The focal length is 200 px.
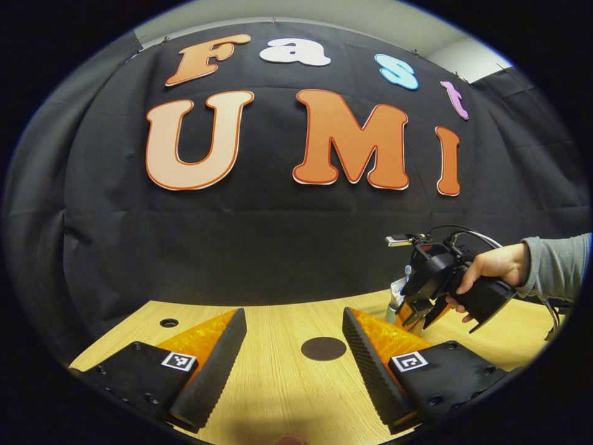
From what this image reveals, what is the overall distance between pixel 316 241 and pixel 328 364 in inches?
14.14

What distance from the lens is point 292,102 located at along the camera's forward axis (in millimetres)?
447

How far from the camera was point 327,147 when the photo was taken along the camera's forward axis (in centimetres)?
48.1

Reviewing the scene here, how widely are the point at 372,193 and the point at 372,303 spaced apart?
383 millimetres

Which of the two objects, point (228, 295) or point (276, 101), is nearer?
point (276, 101)

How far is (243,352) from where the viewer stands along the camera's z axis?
0.317 metres

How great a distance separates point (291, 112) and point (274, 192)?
253mm

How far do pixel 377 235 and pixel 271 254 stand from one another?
325mm

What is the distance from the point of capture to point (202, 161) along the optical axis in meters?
0.433

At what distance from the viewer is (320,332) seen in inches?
16.10

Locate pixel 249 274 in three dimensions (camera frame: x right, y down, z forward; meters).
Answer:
(-0.133, 0.167, 0.527)

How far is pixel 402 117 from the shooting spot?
501 mm

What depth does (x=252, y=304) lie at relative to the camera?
21.37 inches

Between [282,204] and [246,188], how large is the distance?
10.3cm

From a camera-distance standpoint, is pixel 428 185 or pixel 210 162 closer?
pixel 210 162

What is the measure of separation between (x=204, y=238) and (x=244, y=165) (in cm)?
24.1

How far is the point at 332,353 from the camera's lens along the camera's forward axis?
0.321 m

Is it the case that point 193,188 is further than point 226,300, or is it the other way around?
point 226,300

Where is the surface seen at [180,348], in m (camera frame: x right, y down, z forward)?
(-0.063, 0.078, 0.073)

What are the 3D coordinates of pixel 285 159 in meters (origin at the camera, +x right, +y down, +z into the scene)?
(-0.028, -0.181, 0.473)

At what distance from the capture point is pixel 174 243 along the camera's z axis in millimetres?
471
